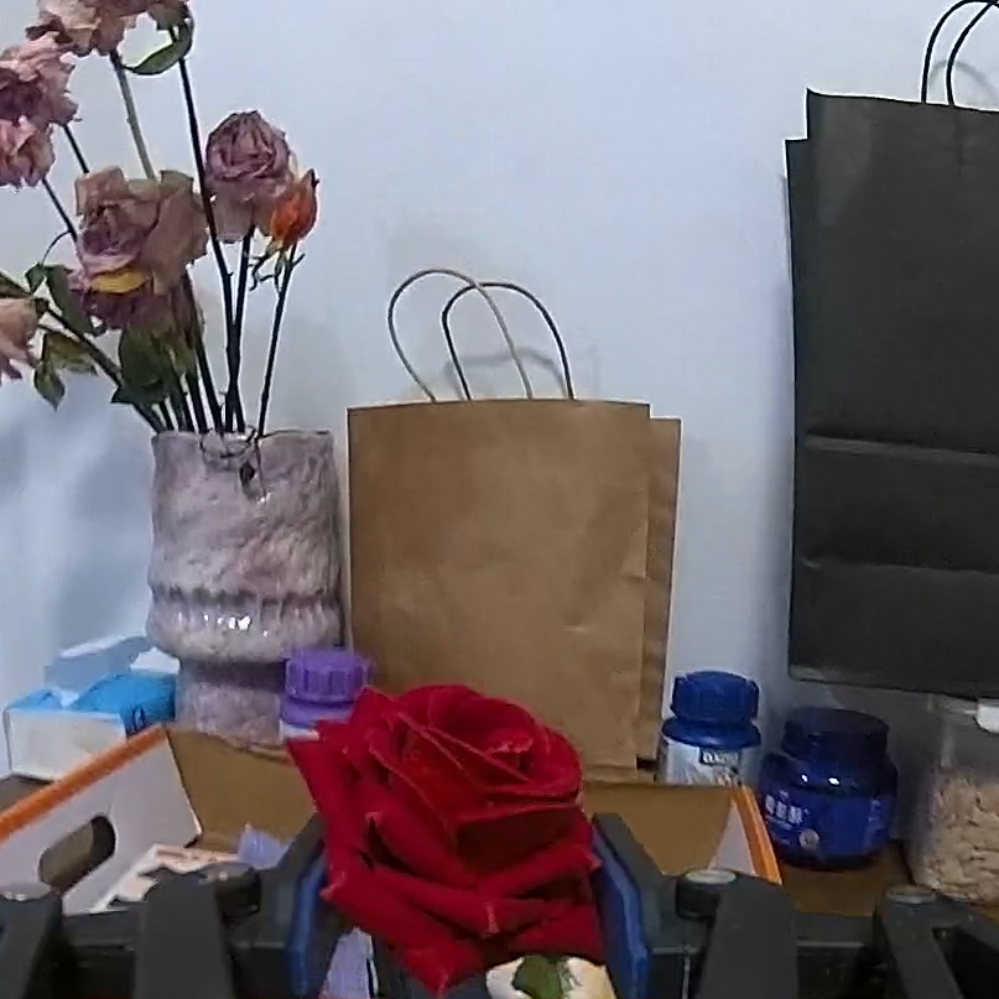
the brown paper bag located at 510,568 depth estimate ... 0.543 m
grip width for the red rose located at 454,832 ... 0.034 m
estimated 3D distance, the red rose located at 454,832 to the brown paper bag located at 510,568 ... 0.431 m
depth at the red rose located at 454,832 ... 0.116 m
